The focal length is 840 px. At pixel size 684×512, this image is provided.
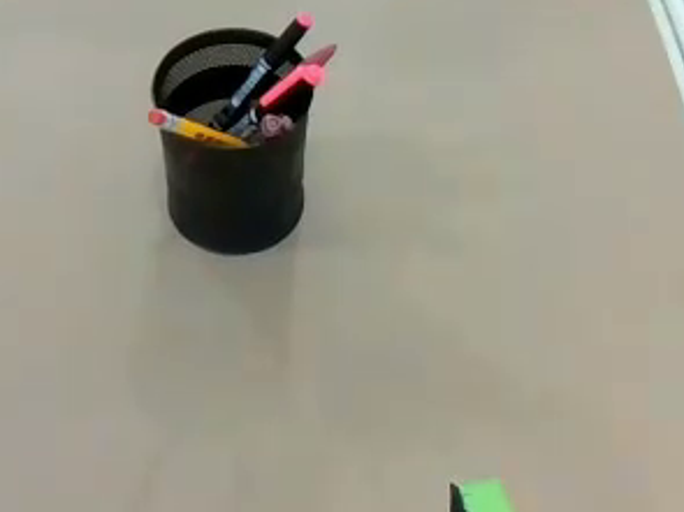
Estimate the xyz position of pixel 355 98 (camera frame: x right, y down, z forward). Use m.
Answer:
(0.011, -0.104, 0.552)

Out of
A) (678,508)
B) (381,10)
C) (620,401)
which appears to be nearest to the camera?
(678,508)

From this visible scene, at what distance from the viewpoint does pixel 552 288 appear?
1.609 feet

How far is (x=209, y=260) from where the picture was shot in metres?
0.48

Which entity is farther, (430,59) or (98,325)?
(430,59)

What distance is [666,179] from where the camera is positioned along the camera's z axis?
0.54 m

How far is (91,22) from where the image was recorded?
0.57 meters

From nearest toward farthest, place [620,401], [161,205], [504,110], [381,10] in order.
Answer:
[620,401] → [161,205] → [504,110] → [381,10]

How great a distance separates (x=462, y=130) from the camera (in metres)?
0.55

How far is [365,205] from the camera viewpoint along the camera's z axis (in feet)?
1.67

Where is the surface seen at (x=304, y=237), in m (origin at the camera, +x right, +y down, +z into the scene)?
(-0.021, -0.011, 0.494)

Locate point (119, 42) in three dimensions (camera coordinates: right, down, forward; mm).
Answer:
(-152, -151, 563)

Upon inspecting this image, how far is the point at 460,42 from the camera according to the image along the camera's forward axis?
23.16 inches

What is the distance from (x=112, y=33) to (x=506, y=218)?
29.9 centimetres

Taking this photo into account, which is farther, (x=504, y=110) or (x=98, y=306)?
(x=504, y=110)

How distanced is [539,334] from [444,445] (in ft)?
0.29

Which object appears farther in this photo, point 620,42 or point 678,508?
point 620,42

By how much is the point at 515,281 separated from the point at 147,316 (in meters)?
0.21

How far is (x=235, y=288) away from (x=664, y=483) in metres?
0.27

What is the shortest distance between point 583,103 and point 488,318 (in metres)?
0.19

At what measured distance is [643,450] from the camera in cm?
44.3

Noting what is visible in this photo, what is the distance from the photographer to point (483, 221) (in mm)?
511

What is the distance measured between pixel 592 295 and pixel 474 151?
120mm
